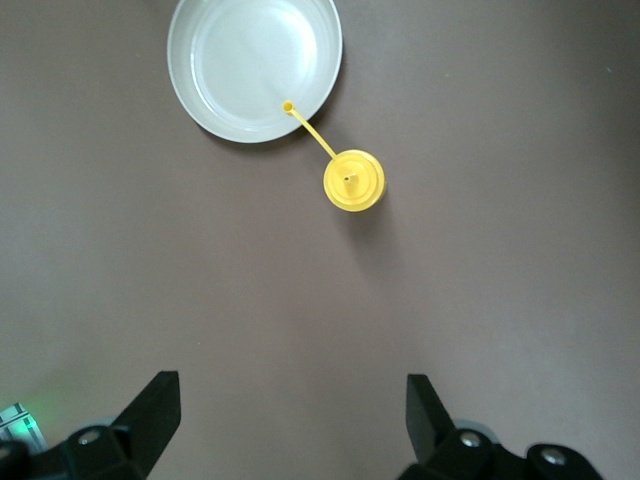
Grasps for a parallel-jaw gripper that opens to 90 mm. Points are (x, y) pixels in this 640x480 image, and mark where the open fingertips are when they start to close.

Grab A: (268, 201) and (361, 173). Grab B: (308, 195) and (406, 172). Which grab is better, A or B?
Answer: B

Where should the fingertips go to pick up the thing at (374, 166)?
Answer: [[335, 218], [376, 144]]

